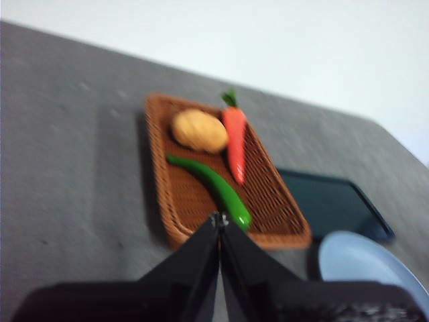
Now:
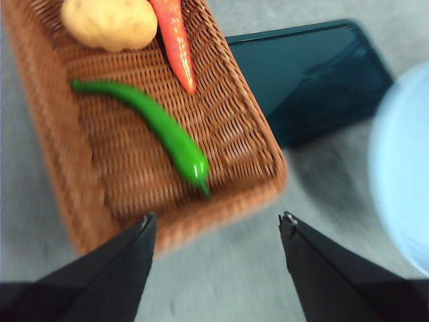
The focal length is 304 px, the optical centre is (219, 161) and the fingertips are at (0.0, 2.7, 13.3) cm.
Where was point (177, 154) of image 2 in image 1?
[230, 208]
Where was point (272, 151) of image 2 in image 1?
[300, 219]
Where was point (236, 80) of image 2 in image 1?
[275, 177]
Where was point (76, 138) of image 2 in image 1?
[169, 180]
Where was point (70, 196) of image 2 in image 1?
[169, 197]
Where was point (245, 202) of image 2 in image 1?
[280, 239]
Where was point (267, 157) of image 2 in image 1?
[295, 223]
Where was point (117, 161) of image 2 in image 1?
[187, 205]
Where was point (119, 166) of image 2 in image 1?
[188, 209]
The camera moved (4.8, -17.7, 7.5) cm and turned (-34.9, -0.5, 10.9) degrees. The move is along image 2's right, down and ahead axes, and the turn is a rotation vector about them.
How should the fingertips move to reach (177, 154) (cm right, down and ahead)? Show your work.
In image 1: (230, 208)
Lens distortion: small
Without the rotation = (230, 208) rotated by (34.9, 0.5, -10.9) degrees = (224, 10)
Disparity in y = 10 - 154 = -144 px
Pixels from centre = 10 - 161 = -151 px
Depth = (focal length · move down - pixels from centre · move ahead) / disparity = (304 · (-17.7) - (-151) · 7.5) / (-144) = (-5380.8 - (-1132.5)) / (-144) = -4248.3 / (-144) = 29.5 cm
Right of the camera = (x - centre x) · depth / focal length = (177 - 219) · 29.5 / 304 = -4.1 cm
Down from the camera = (y - centre y) · depth / focal length = (154 - 161) · 29.5 / 304 = -0.7 cm
Offset = (right, down, depth) - fingertips = (-4.1, -0.7, 29.5) - (0.0, 2.7, 13.3) = (-4.1, -3.4, 16.2) cm
Is that point where the fingertips would close? no
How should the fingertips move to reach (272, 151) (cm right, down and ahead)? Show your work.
In image 1: (300, 219)
Lens distortion: small
Without the rotation = (300, 219) rotated by (34.9, 0.5, -10.9) degrees = (302, 7)
Disparity in y = 7 - 151 = -144 px
Pixels from centre = 7 - 161 = -154 px
Depth = (focal length · move down - pixels from centre · move ahead) / disparity = (304 · (-17.7) - (-154) · 7.5) / (-144) = (-5380.8 - (-1155)) / (-144) = -4225.8 / (-144) = 29.3 cm
Right of the camera = (x - centre x) · depth / focal length = (272 - 219) · 29.3 / 304 = 5.1 cm
Down from the camera = (y - centre y) · depth / focal length = (151 - 161) · 29.3 / 304 = -1.0 cm
Offset = (right, down, depth) - fingertips = (5.1, -1.0, 29.3) - (0.0, 2.7, 13.3) = (5.1, -3.7, 16.0) cm
Is that point where the fingertips would close? no
